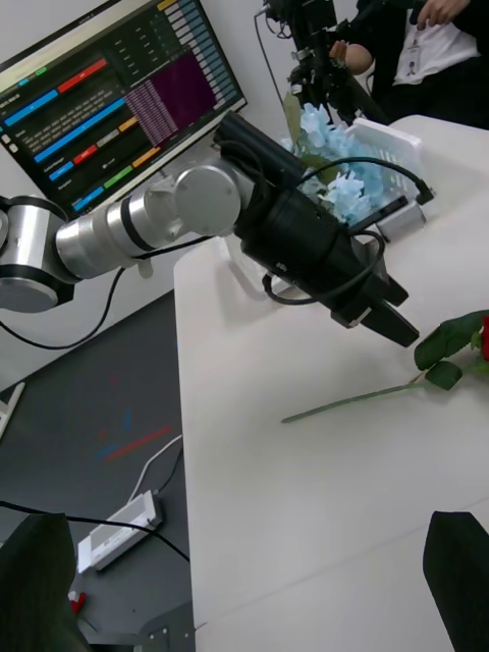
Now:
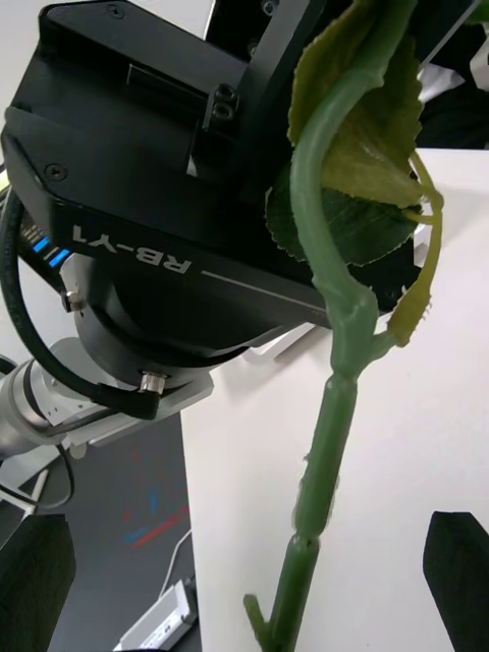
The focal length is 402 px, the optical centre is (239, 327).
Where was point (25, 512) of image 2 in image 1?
[2, 420]
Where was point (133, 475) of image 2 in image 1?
[111, 396]
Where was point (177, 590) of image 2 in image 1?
[145, 498]
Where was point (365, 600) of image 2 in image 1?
[327, 485]
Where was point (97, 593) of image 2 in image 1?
[68, 495]
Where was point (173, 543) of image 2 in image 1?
[144, 459]
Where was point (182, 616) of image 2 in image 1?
[148, 519]
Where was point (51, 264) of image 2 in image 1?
[51, 178]
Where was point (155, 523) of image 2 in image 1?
[128, 440]
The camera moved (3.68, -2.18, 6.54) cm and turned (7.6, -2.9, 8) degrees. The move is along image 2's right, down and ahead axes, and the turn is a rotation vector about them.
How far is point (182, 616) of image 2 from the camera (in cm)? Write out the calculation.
Same point in image 1: (148, 519)
Lens distortion: too large to triangulate
Depth by eye ≈ 125.7 cm
